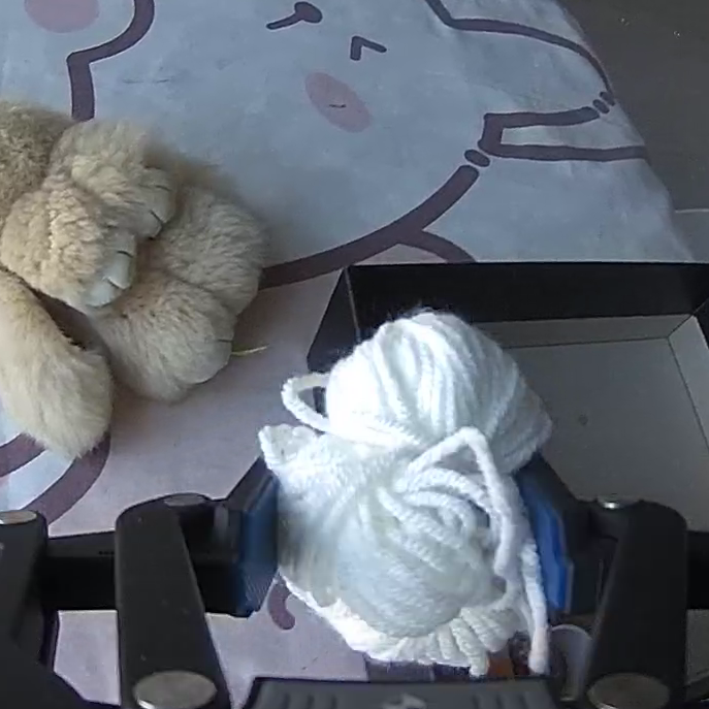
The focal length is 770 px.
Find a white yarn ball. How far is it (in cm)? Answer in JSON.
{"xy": [406, 539], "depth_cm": 12.0}
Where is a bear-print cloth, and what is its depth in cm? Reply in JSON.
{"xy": [389, 101], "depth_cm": 43.1}
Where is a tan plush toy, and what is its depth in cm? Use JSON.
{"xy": [28, 203], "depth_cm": 25.2}
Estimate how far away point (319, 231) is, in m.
0.366
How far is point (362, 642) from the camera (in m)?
0.127
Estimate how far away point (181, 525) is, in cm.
9.7
